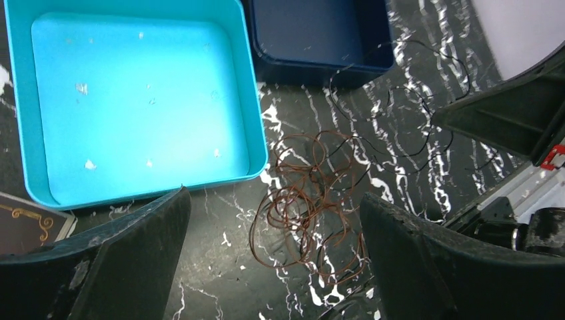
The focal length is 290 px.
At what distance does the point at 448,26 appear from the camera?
49.9cm

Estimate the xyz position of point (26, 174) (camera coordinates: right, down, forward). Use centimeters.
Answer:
(-17.3, 0.8, 19.6)

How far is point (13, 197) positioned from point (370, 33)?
42.6 cm

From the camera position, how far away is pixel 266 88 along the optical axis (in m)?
0.342

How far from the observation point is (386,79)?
1.388ft

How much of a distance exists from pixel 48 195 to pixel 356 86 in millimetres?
356

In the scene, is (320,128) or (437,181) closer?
(320,128)

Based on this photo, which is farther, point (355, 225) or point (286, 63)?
point (355, 225)

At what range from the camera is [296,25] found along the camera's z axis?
369 mm

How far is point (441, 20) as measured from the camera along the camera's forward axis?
0.494 metres

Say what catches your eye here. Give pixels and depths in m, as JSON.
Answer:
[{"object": "dark card", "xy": [26, 224], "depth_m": 0.225}, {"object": "brown coils", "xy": [300, 206], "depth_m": 0.340}]

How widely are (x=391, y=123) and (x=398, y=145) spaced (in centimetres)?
3.4

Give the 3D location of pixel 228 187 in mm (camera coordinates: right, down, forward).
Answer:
(-52, 27, 309)

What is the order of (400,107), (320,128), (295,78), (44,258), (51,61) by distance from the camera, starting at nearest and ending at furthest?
(44,258) < (51,61) < (295,78) < (320,128) < (400,107)

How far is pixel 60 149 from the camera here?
0.251 meters

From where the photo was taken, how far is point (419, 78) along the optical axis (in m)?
0.452

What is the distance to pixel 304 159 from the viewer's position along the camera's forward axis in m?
0.350

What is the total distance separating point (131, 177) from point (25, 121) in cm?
9.0
